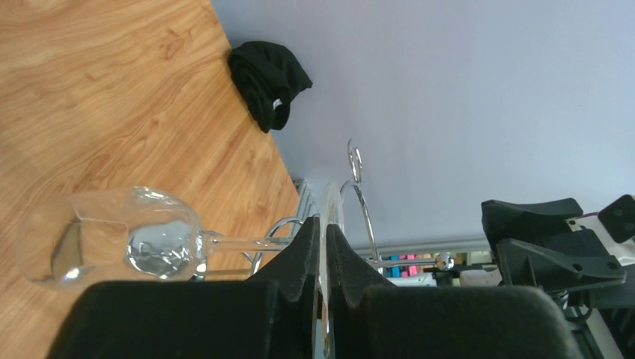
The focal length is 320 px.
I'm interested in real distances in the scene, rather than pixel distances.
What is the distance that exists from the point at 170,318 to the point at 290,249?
0.226 feet

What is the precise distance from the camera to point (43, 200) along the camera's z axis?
26.1 cm

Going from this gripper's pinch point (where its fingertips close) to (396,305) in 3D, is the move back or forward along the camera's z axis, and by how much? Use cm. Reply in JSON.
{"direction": "back", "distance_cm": 11.7}

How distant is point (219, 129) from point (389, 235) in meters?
0.626

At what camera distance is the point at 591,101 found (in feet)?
2.054

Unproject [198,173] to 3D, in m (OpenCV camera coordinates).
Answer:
(-0.174, -0.013, 0.451)

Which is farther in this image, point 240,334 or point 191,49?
point 191,49

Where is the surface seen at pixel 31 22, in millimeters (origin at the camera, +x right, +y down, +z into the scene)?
(-247, -136, 271)

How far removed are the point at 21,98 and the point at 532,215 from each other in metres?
0.495

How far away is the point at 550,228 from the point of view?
366 millimetres

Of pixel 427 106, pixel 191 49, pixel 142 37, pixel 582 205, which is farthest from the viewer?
pixel 582 205

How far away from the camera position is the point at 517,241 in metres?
0.312

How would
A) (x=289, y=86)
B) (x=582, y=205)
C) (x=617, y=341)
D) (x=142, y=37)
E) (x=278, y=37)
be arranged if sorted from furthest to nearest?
(x=617, y=341), (x=582, y=205), (x=278, y=37), (x=289, y=86), (x=142, y=37)

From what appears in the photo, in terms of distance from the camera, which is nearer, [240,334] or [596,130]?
[240,334]

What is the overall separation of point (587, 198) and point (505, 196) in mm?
186

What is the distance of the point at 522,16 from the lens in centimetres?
55.2

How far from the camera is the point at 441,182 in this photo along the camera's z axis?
2.663 ft

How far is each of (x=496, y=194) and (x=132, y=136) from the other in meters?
0.792

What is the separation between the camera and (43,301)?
0.251 meters

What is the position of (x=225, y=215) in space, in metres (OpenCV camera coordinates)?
(-0.151, 0.051, 0.500)

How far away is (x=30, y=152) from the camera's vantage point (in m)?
0.257

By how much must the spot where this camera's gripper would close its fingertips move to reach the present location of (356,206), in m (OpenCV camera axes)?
(0.091, 0.046, 0.749)

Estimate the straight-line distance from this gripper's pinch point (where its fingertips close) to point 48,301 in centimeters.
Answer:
25.5

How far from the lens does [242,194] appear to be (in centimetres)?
55.3

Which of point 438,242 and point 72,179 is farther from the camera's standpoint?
point 438,242

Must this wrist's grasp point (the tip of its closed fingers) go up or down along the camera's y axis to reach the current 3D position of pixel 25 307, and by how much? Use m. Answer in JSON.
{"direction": "down", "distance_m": 0.075}
